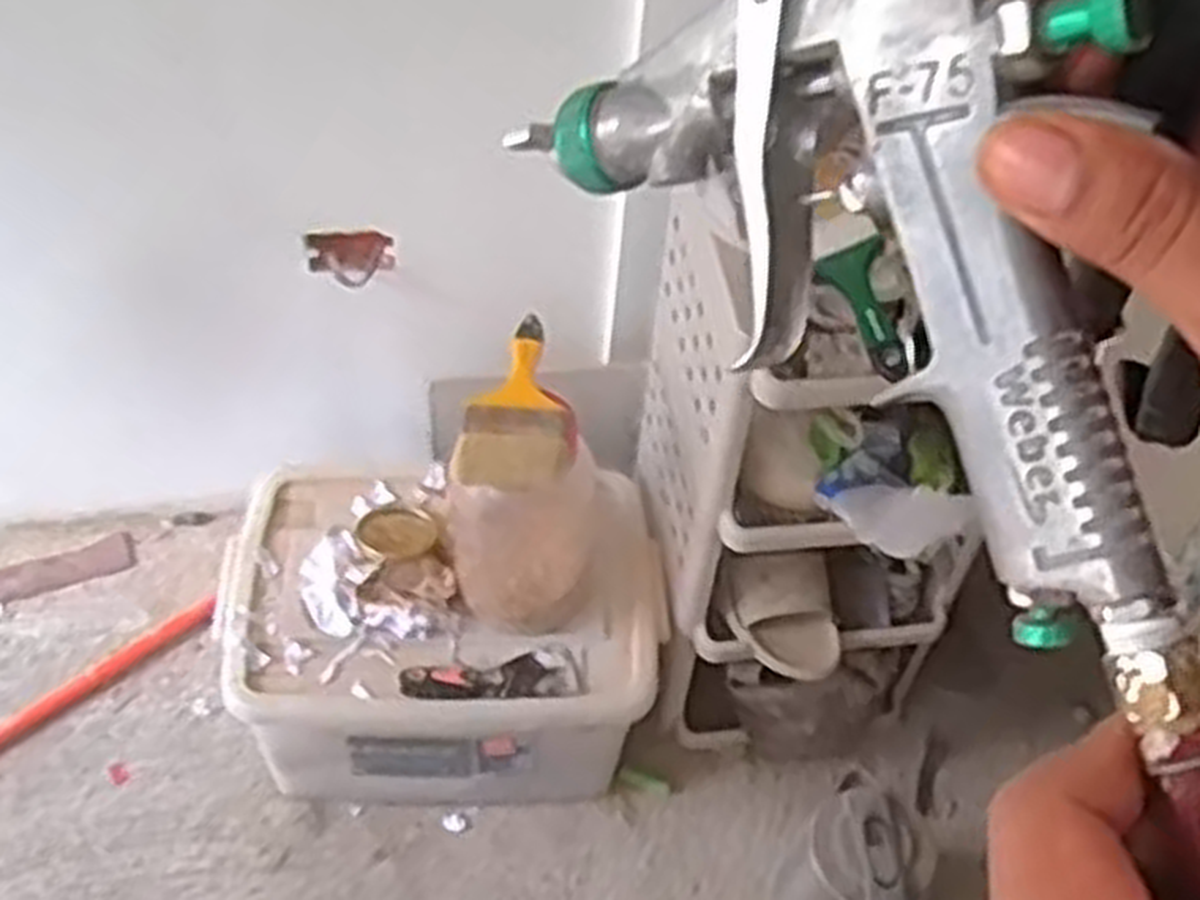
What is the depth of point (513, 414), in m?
1.16
